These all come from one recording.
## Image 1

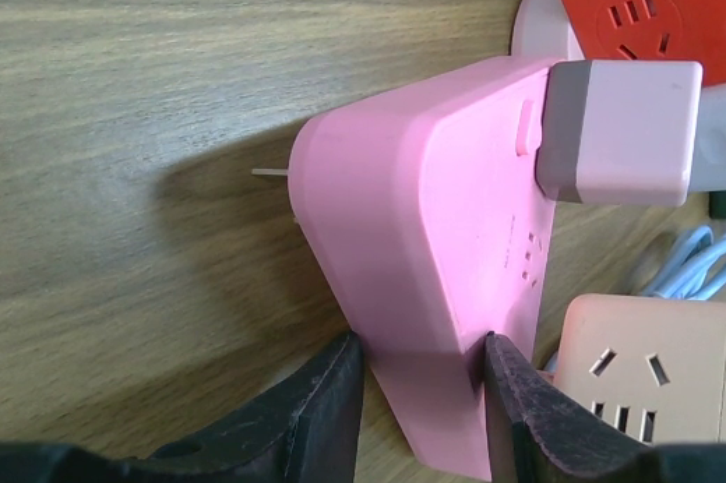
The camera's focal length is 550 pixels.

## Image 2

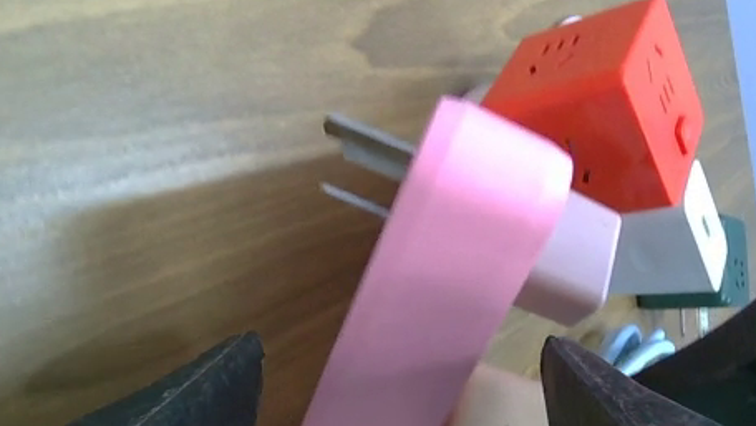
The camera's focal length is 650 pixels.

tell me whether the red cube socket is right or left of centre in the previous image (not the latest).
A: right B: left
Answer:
A: right
